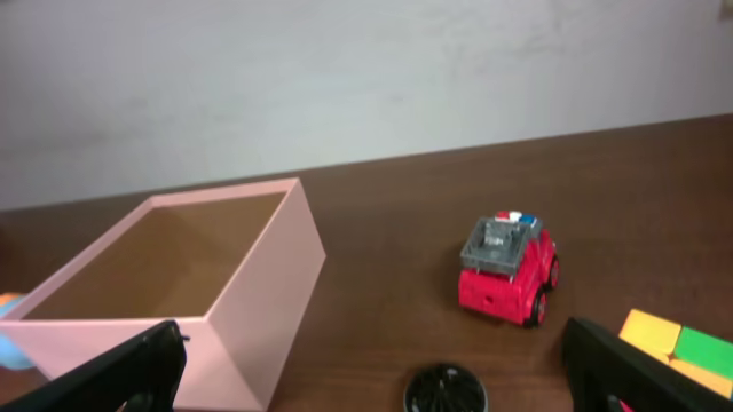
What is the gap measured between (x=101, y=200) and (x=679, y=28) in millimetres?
1010

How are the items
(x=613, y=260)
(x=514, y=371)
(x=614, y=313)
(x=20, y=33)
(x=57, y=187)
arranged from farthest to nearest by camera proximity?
1. (x=57, y=187)
2. (x=20, y=33)
3. (x=613, y=260)
4. (x=614, y=313)
5. (x=514, y=371)

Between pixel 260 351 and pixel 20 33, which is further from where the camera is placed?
pixel 20 33

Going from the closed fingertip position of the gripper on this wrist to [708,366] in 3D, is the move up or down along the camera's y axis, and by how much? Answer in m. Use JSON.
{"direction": "down", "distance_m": 0.048}

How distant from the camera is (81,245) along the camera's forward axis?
595 mm

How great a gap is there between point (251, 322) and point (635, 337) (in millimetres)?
241

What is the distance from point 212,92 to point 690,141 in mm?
703

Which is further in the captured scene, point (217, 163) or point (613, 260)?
point (217, 163)

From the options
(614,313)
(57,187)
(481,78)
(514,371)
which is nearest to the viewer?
(514,371)

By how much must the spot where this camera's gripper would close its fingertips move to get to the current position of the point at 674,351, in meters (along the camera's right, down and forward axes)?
(0.166, 0.044, 0.102)

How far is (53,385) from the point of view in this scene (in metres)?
0.063

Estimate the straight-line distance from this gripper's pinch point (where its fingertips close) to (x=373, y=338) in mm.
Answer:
231

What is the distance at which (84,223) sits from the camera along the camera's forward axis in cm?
67.6

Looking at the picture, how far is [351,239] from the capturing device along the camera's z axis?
1.463 feet

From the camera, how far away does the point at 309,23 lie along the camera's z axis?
0.543 m

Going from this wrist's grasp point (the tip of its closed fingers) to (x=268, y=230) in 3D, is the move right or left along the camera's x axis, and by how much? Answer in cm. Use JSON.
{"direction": "left", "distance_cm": 7.6}

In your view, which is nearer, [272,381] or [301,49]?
[272,381]

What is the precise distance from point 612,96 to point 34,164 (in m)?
1.074

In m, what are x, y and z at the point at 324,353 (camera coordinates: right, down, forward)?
(-0.032, 0.124, 0.309)

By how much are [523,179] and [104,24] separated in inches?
27.32

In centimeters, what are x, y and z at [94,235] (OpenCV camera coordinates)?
(-45.3, 5.2, 62.1)

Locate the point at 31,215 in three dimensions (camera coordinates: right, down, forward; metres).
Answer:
(-0.701, 0.024, 0.778)

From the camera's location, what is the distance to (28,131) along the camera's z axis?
73.4cm

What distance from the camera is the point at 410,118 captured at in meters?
0.590

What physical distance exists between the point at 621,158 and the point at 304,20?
47.3cm

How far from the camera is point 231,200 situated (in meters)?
0.408

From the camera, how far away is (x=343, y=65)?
0.566 metres
